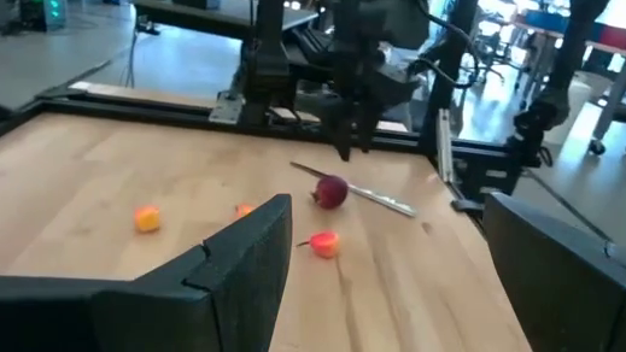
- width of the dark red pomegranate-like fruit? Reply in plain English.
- About 46 mm, judging by the image.
